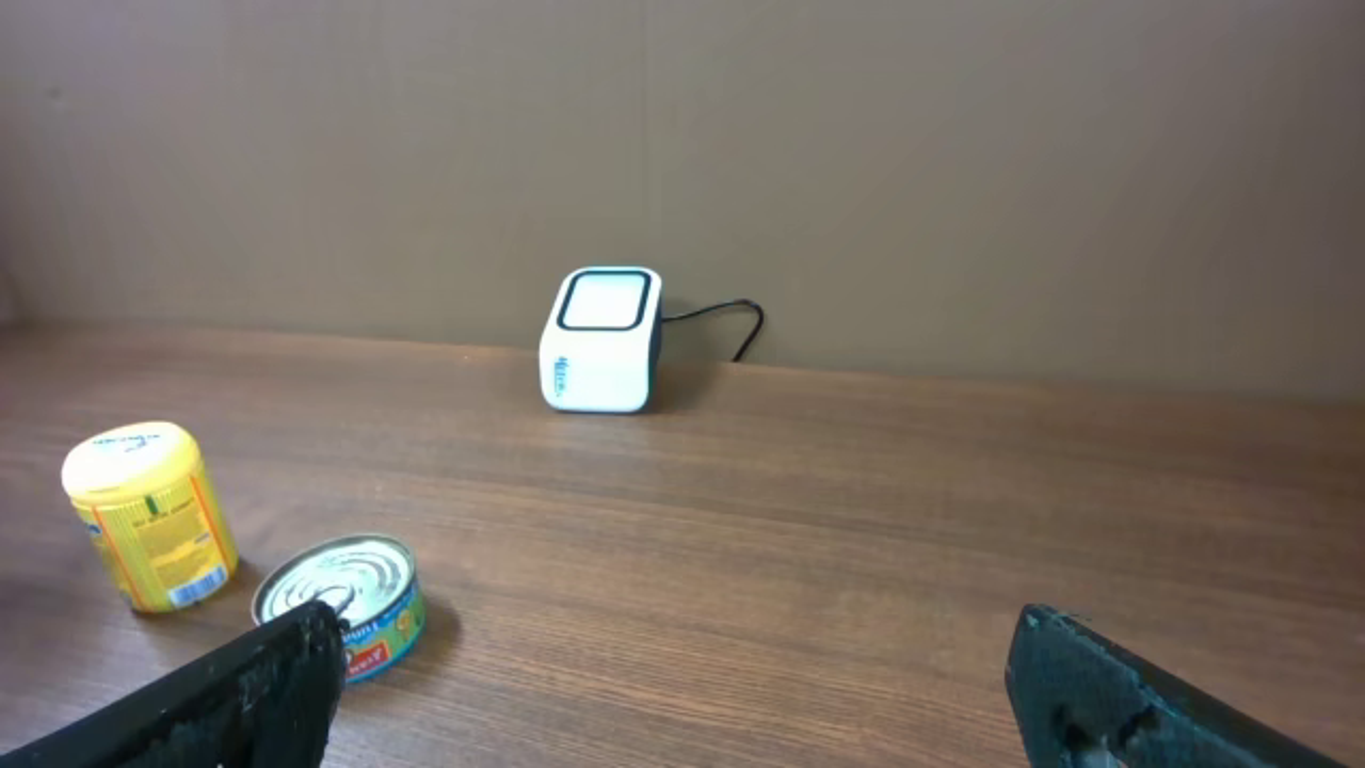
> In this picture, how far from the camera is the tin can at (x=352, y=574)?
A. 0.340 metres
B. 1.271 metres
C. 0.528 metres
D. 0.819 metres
A
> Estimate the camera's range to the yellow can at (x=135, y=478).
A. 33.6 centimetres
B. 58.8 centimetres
A
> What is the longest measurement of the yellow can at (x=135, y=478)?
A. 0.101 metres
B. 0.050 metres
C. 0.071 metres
A
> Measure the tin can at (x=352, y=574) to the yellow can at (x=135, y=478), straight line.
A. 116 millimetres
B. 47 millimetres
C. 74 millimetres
A
